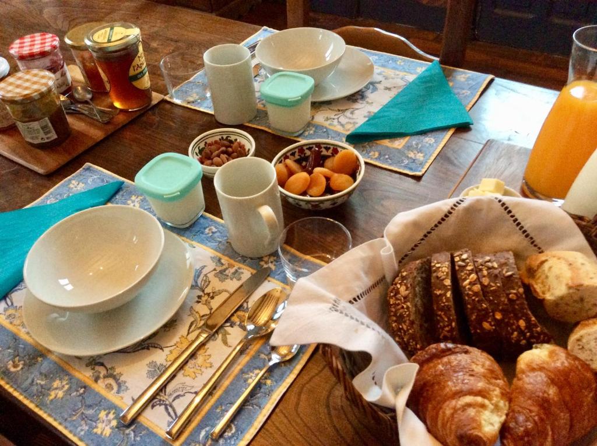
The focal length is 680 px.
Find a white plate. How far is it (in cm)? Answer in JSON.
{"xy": [119, 318], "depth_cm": 67.4}
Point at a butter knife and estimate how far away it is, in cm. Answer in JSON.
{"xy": [196, 343], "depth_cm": 65.7}
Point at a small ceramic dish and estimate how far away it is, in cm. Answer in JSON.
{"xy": [95, 258], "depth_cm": 72.7}
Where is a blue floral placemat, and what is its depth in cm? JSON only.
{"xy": [361, 110], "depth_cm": 94.5}
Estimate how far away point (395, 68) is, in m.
1.032
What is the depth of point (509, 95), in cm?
94.3
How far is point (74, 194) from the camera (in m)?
0.847
